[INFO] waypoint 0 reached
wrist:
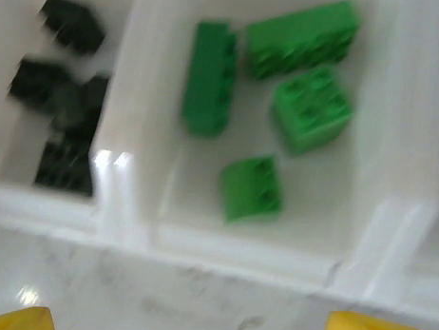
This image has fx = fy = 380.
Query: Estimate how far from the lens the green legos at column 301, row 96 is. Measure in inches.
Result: 8 inches
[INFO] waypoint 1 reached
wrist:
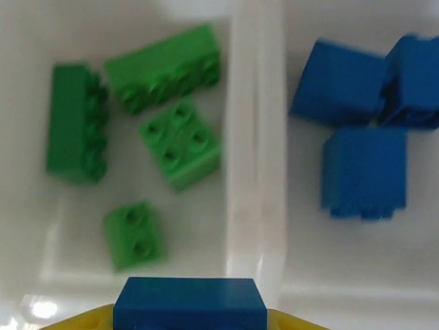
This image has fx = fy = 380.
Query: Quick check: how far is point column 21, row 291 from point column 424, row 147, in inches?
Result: 9 inches
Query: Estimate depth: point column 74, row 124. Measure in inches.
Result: 8 inches
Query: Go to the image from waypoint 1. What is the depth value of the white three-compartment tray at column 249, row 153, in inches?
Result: 6 inches
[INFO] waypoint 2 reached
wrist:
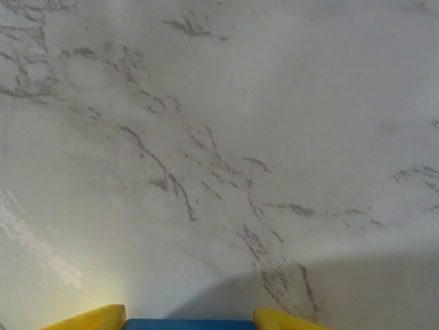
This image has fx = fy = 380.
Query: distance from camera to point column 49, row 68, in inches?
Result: 4 inches
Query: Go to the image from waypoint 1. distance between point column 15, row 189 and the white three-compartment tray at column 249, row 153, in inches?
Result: 4 inches
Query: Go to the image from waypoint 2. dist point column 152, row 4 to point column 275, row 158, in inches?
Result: 2 inches
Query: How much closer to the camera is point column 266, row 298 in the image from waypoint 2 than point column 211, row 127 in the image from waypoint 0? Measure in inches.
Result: 5 inches
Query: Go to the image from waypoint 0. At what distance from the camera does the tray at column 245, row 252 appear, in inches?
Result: 7 inches
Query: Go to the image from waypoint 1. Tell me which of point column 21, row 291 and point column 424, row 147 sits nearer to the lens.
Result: Point column 21, row 291
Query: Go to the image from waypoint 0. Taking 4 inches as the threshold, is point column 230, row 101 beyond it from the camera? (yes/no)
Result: Yes
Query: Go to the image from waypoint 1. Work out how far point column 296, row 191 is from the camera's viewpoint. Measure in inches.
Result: 9 inches
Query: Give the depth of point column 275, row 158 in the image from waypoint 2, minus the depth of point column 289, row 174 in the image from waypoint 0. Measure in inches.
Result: -5 inches
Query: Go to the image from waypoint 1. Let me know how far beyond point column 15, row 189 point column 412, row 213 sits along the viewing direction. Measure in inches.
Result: 2 inches
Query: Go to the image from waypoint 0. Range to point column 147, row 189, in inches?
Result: 7 inches
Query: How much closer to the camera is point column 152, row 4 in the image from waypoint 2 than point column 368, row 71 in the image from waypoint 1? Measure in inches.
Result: 4 inches
